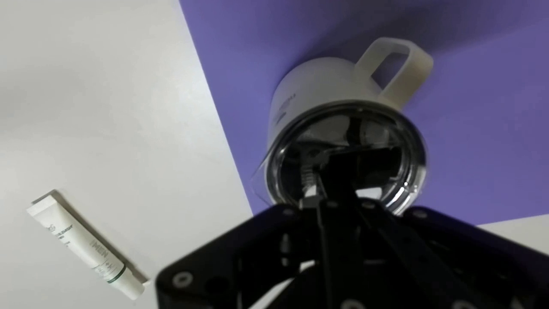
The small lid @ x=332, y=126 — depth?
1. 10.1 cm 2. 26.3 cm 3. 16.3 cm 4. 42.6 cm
3
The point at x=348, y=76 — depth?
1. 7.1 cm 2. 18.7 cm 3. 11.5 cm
2
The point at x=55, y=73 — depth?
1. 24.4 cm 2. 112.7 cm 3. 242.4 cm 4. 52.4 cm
1
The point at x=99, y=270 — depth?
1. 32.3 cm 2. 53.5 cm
1
